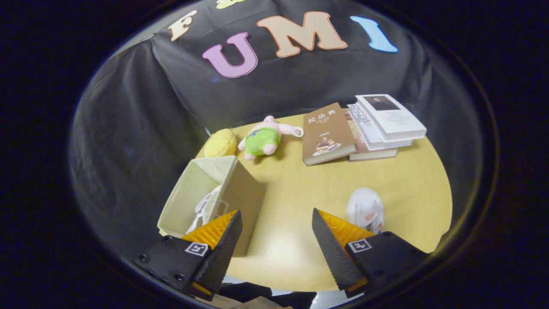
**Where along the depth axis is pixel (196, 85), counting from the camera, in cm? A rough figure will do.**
Around 67 cm.

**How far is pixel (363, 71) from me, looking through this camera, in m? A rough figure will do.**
0.47 m or so.

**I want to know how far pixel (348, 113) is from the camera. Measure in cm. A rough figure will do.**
Roughly 53 cm.

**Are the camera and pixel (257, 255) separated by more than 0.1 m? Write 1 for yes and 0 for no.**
1

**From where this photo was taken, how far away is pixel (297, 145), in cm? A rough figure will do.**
Pixel (297, 145) sits about 53 cm away.

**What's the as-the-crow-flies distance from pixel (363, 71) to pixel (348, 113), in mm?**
approx 312 mm

